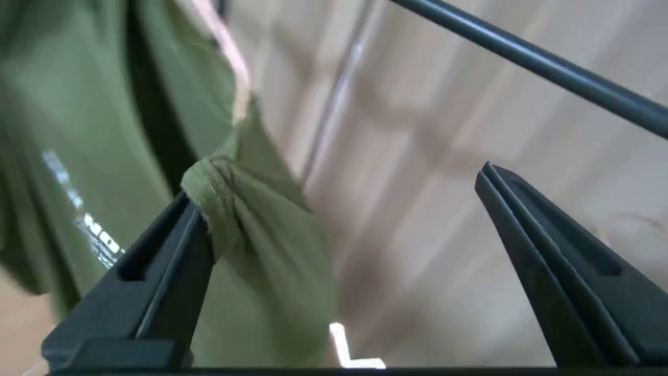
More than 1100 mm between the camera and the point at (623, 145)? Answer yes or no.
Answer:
no
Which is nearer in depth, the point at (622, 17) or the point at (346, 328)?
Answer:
the point at (622, 17)
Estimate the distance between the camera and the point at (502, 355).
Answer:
approx. 838 mm
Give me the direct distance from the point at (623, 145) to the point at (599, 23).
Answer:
approx. 182 mm
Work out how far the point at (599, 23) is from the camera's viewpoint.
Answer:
approx. 432 mm
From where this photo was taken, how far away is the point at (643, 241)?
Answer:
approx. 558 mm
